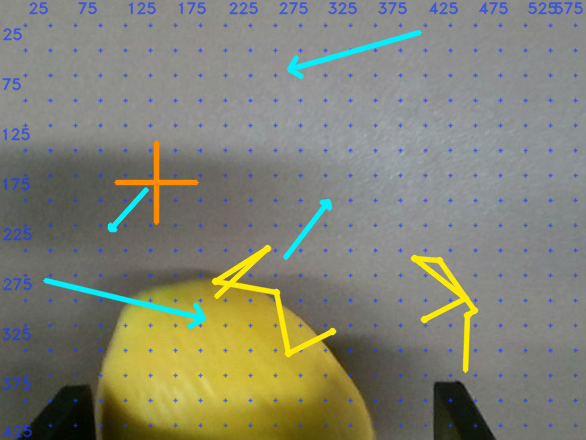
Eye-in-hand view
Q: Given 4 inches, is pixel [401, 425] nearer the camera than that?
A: Nope.
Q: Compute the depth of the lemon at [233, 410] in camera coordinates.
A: 5.2 inches.
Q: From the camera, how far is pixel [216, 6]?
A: 7.1 inches.
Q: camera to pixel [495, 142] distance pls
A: 7.4 inches.
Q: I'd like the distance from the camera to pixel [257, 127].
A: 7.2 inches.
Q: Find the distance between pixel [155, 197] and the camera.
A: 7.2 inches.
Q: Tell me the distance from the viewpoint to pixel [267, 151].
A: 7.2 inches.
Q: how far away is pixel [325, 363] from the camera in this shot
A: 5.8 inches.
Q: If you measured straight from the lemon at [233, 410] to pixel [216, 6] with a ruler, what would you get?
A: 4.7 inches.
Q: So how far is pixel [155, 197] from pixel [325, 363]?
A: 3.0 inches.
